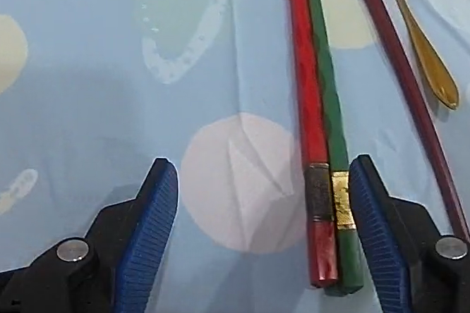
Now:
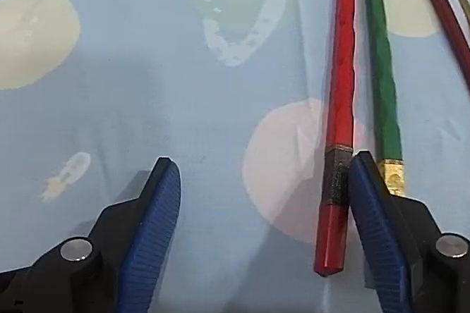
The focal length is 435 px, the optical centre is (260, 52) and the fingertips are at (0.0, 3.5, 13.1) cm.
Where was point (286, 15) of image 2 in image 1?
[222, 32]
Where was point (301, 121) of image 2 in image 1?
[233, 136]
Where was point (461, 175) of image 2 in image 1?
[399, 184]
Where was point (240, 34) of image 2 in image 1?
[176, 52]
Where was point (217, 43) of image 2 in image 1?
[154, 61]
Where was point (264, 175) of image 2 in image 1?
[199, 190]
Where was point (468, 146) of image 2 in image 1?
[404, 156]
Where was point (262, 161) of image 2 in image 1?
[196, 176]
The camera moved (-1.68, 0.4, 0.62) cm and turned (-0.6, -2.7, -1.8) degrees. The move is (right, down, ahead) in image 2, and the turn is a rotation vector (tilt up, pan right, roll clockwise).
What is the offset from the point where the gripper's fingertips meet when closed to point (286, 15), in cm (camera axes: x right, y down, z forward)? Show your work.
Same point in image 1: (222, 32)
Lens distortion: small
Without the rotation = (222, 32) rotated by (0.6, 2.7, 1.8) degrees = (243, 27)
Disparity in x = 243 − 286 = -43 px
Pixels from centre = 243 − 260 = -17 px
Depth = (focal length × move right − pixels from centre × move ahead) / disparity = (435 × (-1.68) − (-17) × 0.62) / (-43) = (-730.8 − (-10.54)) / (-43) = -720.26 / (-43) = 16.8 cm
Right of the camera = (x − centre x) × depth / focal length = (286 − 260) × 16.8 / 435 = 1.0 cm
Down from the camera = (y − centre y) × depth / focal length = (15 − 52) × 16.8 / 435 = -1.4 cm
Offset = (right, down, depth) − fingertips = (1.0, -1.4, 16.8) − (0.0, 3.5, 13.1) = (1.0, -4.9, 3.7) cm
If I closed now, would that point be between the fingertips? no
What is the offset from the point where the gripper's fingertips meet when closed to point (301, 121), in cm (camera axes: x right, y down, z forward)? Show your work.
Same point in image 1: (233, 136)
Lens distortion: small
Without the rotation = (233, 136) rotated by (0.6, 2.7, 1.8) degrees = (251, 131)
Disparity in x = 251 − 301 = -50 px
Pixels from centre = 251 − 260 = -9 px
Depth = (focal length × move right − pixels from centre × move ahead) / disparity = (435 × (-1.68) − (-9) × 0.62) / (-50) = (-730.8 − (-5.58)) / (-50) = -725.22 / (-50) = 14.5 cm
Right of the camera = (x − centre x) × depth / focal length = (301 − 260) × 14.5 / 435 = 1.4 cm
Down from the camera = (y − centre y) × depth / focal length = (121 − 52) × 14.5 / 435 = 2.3 cm
Offset = (right, down, depth) − fingertips = (1.4, 2.3, 14.5) − (0.0, 3.5, 13.1) = (1.4, -1.2, 1.4) cm
If I closed now, would that point be between the fingertips? no
